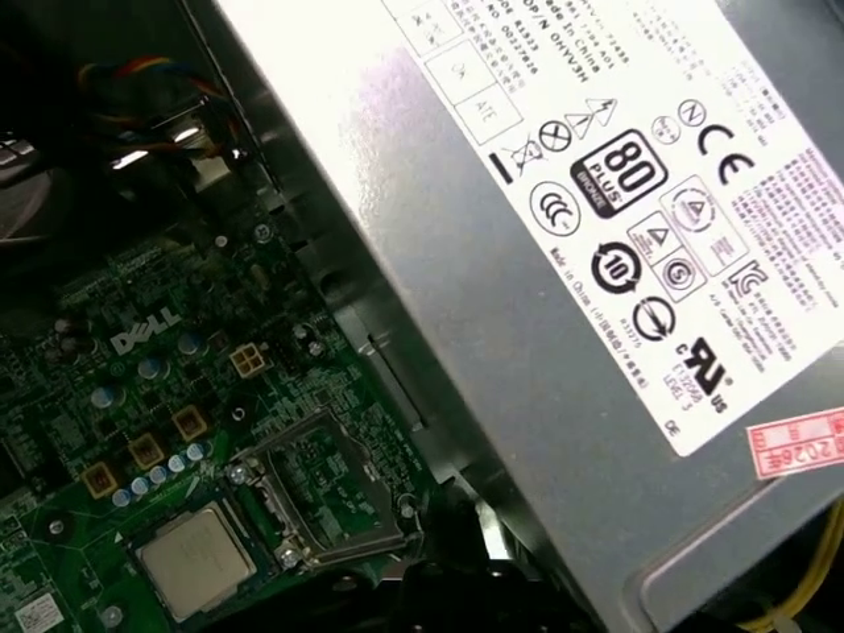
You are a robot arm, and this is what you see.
### Give me the width of the cpu near (199, 561), please. Reply in plain English.
The cpu near (199, 561): about 3.3 centimeters.

### Please report the distance between the lens and the grey power supply near (594, 264). Reply in plain English.
Maybe 6.8 centimeters.

### How far does the grey power supply near (594, 264) sit from the cpu near (199, 561)? Reply in plain English.
Approximately 18.2 centimeters.

